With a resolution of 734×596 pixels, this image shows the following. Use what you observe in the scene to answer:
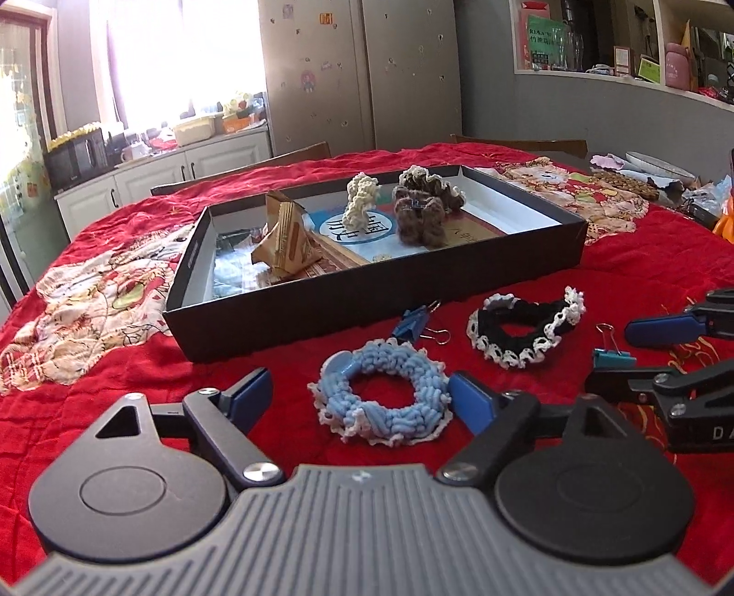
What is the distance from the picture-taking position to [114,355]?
204 mm

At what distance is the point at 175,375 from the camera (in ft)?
0.62

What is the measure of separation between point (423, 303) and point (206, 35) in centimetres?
232.4

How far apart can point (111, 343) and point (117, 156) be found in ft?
6.23

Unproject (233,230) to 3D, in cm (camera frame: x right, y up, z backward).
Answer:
(-14.4, 6.8, -35.8)

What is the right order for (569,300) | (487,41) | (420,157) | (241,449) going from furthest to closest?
(487,41) > (420,157) > (569,300) > (241,449)

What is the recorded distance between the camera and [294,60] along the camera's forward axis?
3.831 ft

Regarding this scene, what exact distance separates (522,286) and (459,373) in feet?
0.43

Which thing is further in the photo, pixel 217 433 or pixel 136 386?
pixel 136 386

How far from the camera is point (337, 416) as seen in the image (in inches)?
5.77

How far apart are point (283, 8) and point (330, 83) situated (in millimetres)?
420

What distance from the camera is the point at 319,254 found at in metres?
0.29

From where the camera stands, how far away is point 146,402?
0.08 m

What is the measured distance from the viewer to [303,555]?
39 millimetres

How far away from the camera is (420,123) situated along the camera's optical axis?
1.45m

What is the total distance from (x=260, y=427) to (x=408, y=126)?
1560 mm

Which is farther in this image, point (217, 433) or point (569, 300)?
point (569, 300)

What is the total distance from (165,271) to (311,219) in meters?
0.17

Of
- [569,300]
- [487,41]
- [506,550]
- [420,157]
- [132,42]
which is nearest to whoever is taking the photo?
[506,550]

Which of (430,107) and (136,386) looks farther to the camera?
(430,107)

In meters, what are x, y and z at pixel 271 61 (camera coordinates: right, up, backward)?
(-0.378, 0.949, -1.143)

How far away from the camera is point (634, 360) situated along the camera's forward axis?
14.8cm

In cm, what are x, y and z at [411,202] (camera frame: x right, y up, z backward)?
(4.5, 8.2, -30.6)
